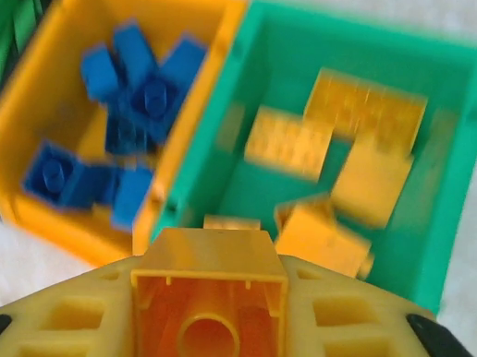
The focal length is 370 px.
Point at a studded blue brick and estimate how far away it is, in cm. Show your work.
Location: (135, 181)
Edges: (119, 228), (139, 166)
Size in pixels = √((139 - 119)² + (228 - 166)²) = 65 px
Real size ≈ 4.1 cm
Depth = focal length · real size / size in pixels = 370 · 4.1 / 65 = 23.3 cm
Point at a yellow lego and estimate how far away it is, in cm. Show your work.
Location: (287, 144)
Edges: (250, 132), (326, 154)
Size in pixels = √((326 - 250)² + (154 - 132)²) = 79 px
Real size ≈ 4.9 cm
Depth = focal length · real size / size in pixels = 370 · 4.9 / 79 = 22.9 cm
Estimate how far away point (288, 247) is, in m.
0.181
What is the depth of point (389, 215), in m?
0.198
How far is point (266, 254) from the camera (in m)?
0.081
